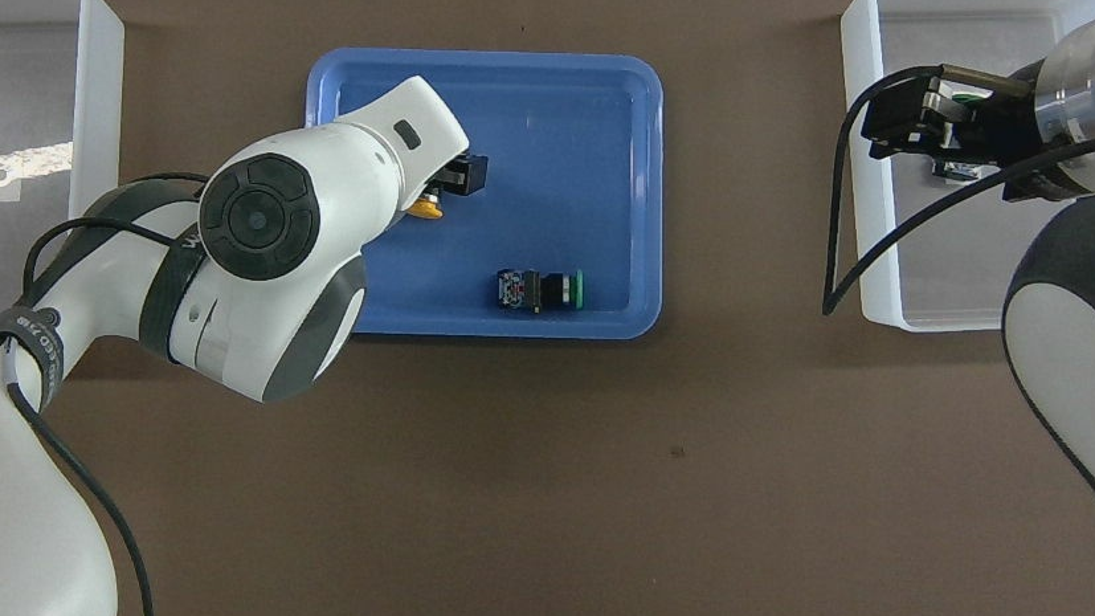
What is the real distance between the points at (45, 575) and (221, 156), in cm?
54.1
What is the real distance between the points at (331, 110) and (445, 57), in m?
0.122
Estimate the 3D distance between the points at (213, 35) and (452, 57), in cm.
24.0
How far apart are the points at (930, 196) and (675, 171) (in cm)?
25.0
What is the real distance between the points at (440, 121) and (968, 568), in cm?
65.0
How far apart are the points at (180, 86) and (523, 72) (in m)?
0.337
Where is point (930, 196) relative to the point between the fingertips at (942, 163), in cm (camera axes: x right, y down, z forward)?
11.7, 2.2, 27.6
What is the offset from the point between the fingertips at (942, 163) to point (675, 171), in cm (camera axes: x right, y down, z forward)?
-13.2, -0.3, 27.4
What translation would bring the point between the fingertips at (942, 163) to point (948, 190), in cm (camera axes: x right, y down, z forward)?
13.6, 1.6, 27.7
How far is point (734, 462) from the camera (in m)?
0.851
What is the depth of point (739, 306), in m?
0.869
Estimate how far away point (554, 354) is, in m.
0.861
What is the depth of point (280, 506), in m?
0.841
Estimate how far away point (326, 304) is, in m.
0.563
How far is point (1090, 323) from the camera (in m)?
0.299
